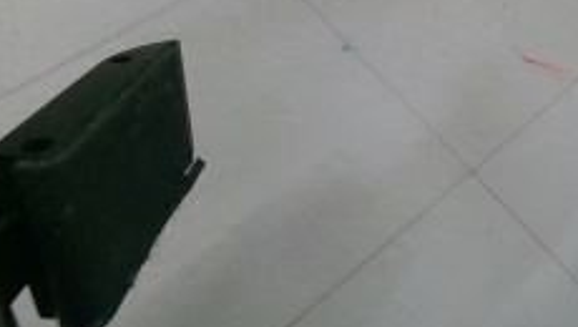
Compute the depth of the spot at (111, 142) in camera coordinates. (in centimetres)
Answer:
Its depth is about 7.8 cm.
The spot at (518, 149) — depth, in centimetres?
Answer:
Somewhere near 13.9 cm.
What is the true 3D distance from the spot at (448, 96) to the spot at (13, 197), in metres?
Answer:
Around 0.110 m, point to point.
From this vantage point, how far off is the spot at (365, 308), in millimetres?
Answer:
125 mm or so.
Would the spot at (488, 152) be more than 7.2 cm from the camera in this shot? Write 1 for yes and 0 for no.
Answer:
1
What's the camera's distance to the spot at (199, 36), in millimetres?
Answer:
The depth is 157 mm.
